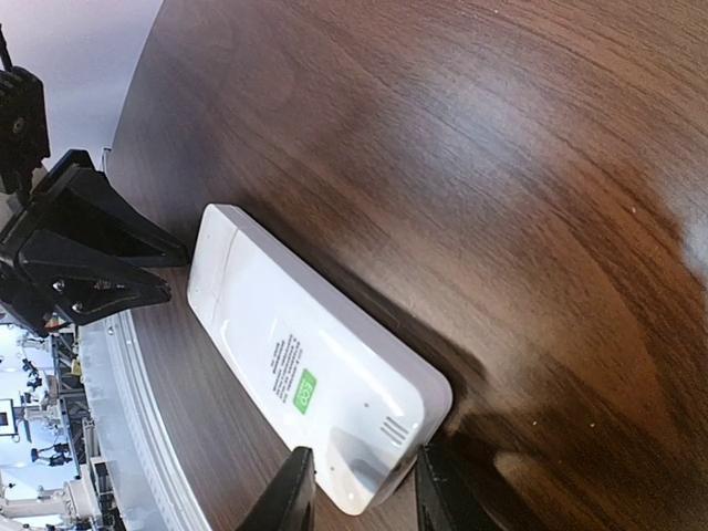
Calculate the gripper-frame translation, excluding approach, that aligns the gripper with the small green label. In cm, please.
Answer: left: 1.7, up: 1.0
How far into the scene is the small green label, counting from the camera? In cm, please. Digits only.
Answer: 11.0
